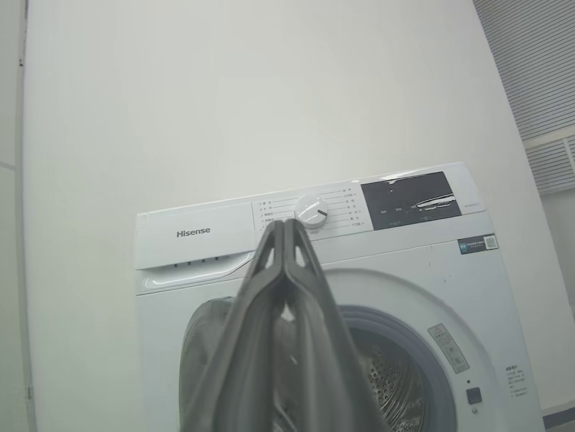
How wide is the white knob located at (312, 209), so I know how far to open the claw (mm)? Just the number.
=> 55
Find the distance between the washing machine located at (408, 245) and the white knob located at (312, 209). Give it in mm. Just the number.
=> 168
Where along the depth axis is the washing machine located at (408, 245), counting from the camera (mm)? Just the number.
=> 481
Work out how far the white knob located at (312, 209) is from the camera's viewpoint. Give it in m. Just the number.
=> 0.487
